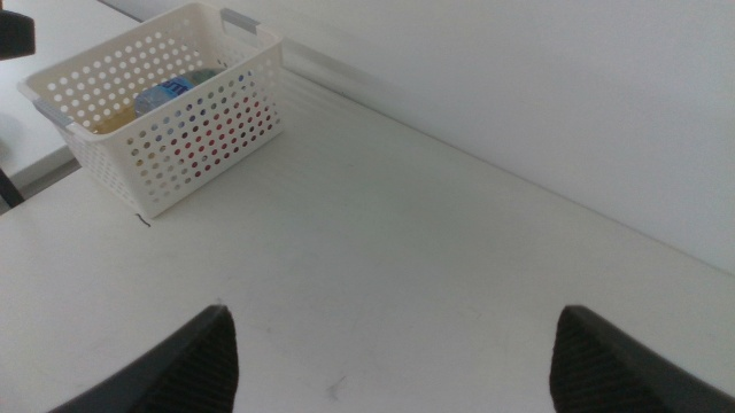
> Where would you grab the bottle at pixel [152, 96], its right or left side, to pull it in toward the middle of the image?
right
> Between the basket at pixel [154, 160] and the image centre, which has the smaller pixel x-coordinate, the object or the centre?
the object
